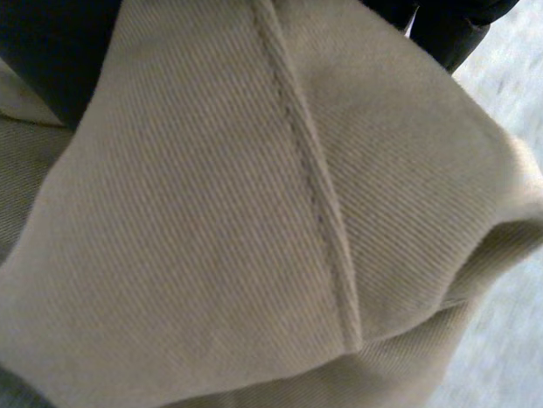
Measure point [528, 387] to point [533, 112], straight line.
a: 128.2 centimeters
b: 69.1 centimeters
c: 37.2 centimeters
c: 37.2 centimeters
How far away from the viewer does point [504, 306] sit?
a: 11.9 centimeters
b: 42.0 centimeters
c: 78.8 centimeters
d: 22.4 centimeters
b: 42.0 centimeters
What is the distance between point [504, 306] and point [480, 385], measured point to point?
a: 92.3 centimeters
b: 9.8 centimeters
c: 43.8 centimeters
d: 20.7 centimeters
b: 9.8 centimeters
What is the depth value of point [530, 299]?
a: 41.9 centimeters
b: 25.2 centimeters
a: 41.9 centimeters
